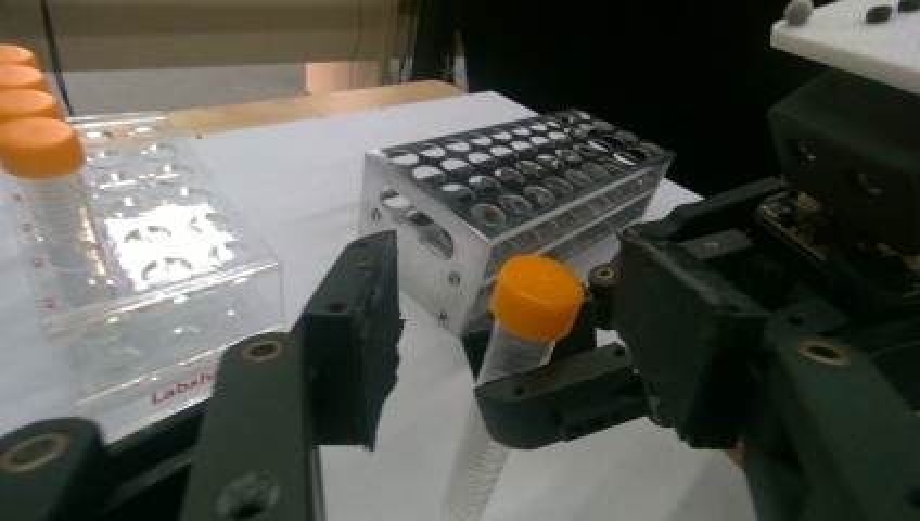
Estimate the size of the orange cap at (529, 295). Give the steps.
Physical size ≈ 2.2 cm
Edges: (498, 285), (578, 312)
Size in the image = √((578 − 498)² + (312 − 285)²) = 84 px
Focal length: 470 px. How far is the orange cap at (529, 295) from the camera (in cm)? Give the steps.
Distance from the camera = focal length × physical size / size in the image = 470 × 2.2 / 84 = 12.3 cm
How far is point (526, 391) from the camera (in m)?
0.12
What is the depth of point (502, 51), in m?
1.40
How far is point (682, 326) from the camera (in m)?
0.08
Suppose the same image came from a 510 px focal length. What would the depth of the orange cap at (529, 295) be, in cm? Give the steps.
Distance from the camera = focal length × physical size / size in the image = 510 × 2.2 / 84 = 13.4 cm
